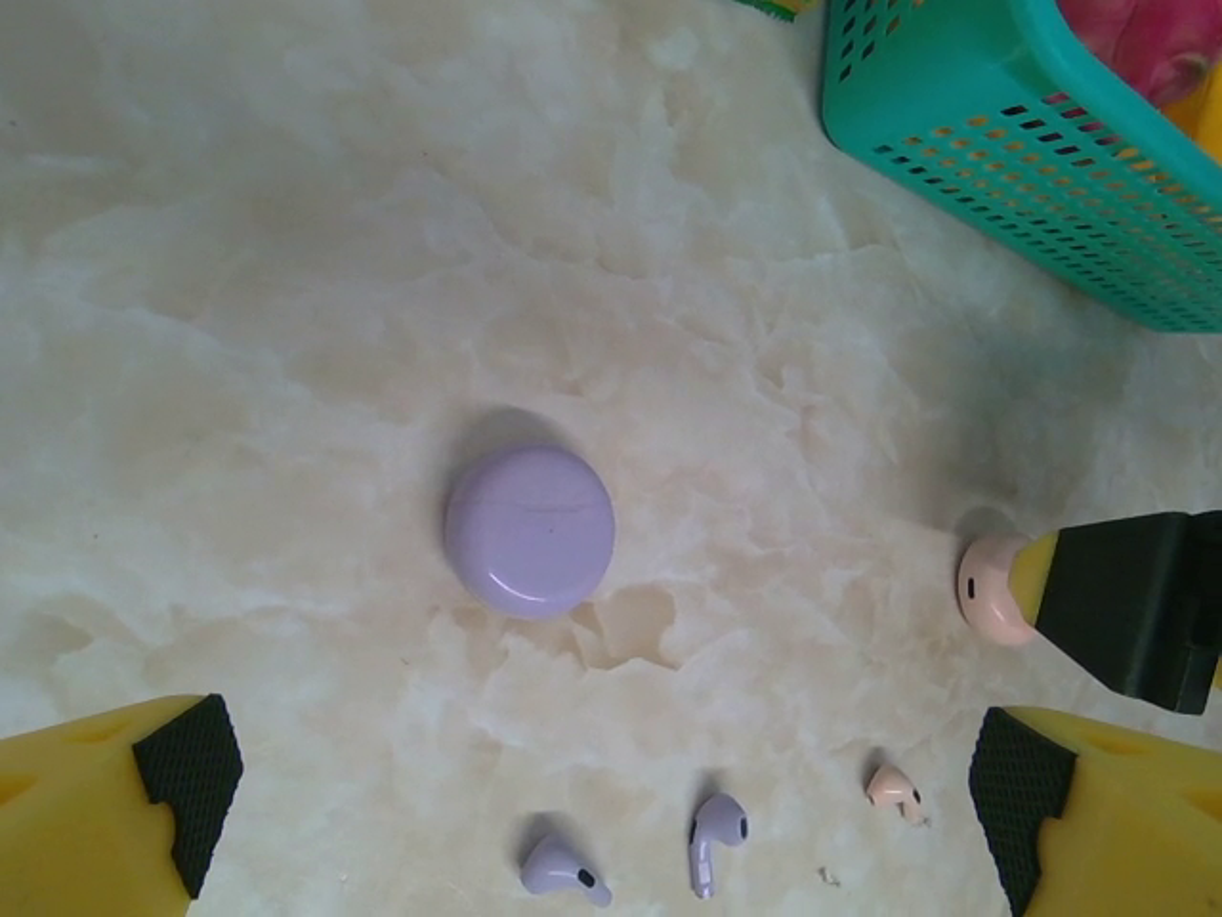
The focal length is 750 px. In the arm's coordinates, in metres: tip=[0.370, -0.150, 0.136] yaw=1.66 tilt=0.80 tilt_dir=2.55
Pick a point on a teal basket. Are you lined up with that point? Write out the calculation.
Teal basket: pixel (978, 104)
Going straight down, the gripper lands at: (350, 646)
Error right in the image ≈ 0.176 m
Error up in the image ≈ 0.174 m
Image right, in the arm's axes = (cos(yaw), sin(yaw)) = (cos(1.66), sin(1.66)) = (-0.089, 0.996)
Image up, in the arm's axes = (-sin(yaw), cos(yaw)) = (-0.996, -0.089)
Move = error right · image right + error up · image up = 0.176 · (-0.089, 0.996) + 0.174 · (-0.996, -0.089) = (-0.189, 0.160) m
Target = tip + move = (0.370, -0.150) + (-0.189, 0.160) = (0.181, 0.010) m
Length of the move = √((-0.189)² + 0.160²) = 0.248 m
Lined up (within 0.02 m)? 0.248 ≥ 0.02, so no
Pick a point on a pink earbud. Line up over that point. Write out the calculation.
Pink earbud: pixel (888, 788)
Going straight down, the gripper lands at: (350, 646)
Error right in the image ≈ 0.197 m
Error up in the image ≈ -0.061 m
Image right, in the arm's axes = (cos(yaw), sin(yaw)) = (cos(1.66), sin(1.66)) = (-0.089, 0.996)
Image up, in the arm's axes = (-sin(yaw), cos(yaw)) = (-0.996, -0.089)
Move = error right · image right + error up · image up = 0.197 · (-0.089, 0.996) + (-0.061) · (-0.996, -0.089) = (0.043, 0.202) m
Target = tip + move = (0.370, -0.150) + (0.043, 0.202) = (0.413, 0.052) m
Length of the move = √(0.043² + 0.202²) = 0.207 m
Lined up before moving (within 0.02 m)? 0.207 ≥ 0.02, so no
